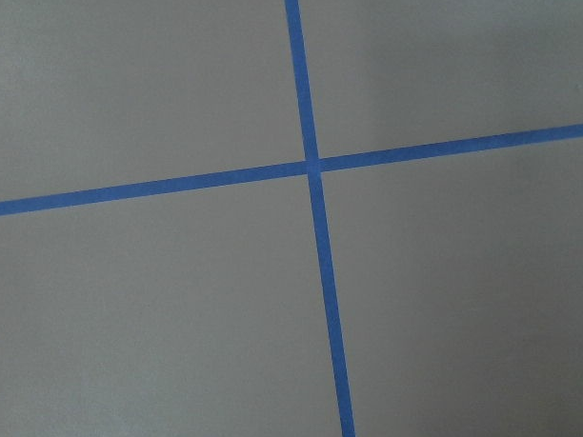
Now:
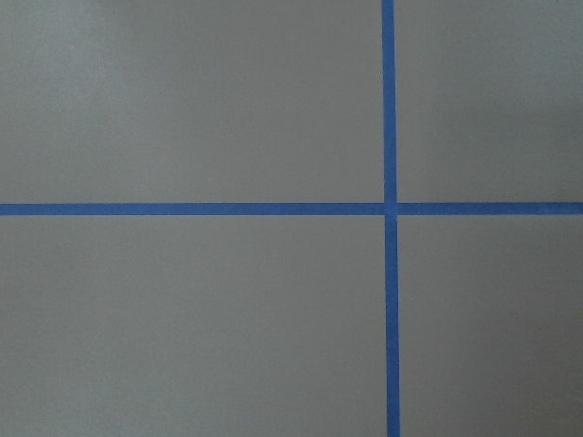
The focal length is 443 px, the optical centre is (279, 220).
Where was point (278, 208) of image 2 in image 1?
[193, 181]
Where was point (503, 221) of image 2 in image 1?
[431, 164]
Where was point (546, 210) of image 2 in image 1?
[473, 147]
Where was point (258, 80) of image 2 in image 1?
[149, 40]
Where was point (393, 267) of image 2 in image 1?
[324, 227]
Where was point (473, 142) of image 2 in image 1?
[392, 83]
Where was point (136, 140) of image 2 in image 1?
[21, 126]
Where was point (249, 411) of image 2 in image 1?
[193, 399]
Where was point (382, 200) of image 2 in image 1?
[303, 158]
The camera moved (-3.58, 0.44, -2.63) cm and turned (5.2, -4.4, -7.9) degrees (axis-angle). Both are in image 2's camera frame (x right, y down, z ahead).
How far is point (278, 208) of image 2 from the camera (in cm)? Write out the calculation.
In image 1: (193, 181)
Lens distortion: small
Corrected for the turn = (193, 181) rotated by (-5.2, 4.4, 7.9) degrees = (231, 212)
Shift in x = 231 − 278 = -47 px
Pixels from centre = 231 − 279 = -48 px
Depth = (focal length × move right − pixels from centre × move ahead) / shift = (443 × (-3.58) − (-48) × (-2.63)) / (-47) = (-1585.94 − 126.24) / (-47) = -1712.18 / (-47) = 36.4 cm
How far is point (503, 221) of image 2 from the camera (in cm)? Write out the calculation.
In image 1: (431, 164)
Lens distortion: small
Corrected for the turn = (431, 164) rotated by (-5.2, 4.4, 7.9) degrees = (473, 228)
Shift in x = 473 − 503 = -30 px
Pixels from centre = 473 − 279 = 194 px
Depth = (focal length × move right − pixels from centre × move ahead) / shift = (443 × (-3.58) − 194 × (-2.63)) / (-30) = (-1585.94 − (-510.22)) / (-30) = -1075.72 / (-30) = 35.9 cm
